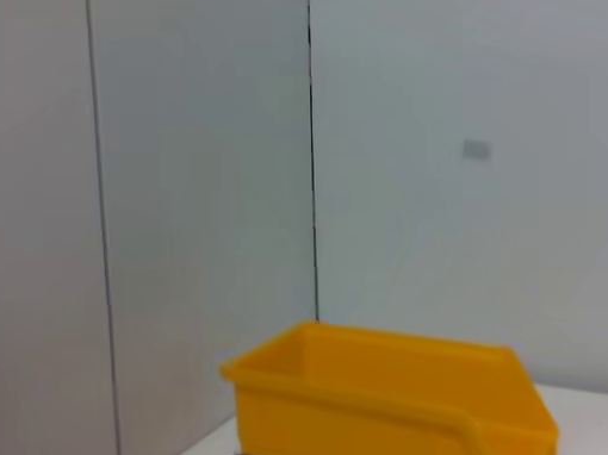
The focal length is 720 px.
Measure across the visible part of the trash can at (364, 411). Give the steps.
Actual span ~ 24.5 cm
Edge pixels: (235, 395), (558, 437)
Span in the image = sqrt((558 - 235)**2 + (437 - 395)**2) = 326 px
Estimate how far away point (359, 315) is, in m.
0.939
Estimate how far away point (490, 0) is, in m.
0.816
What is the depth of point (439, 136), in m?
0.863
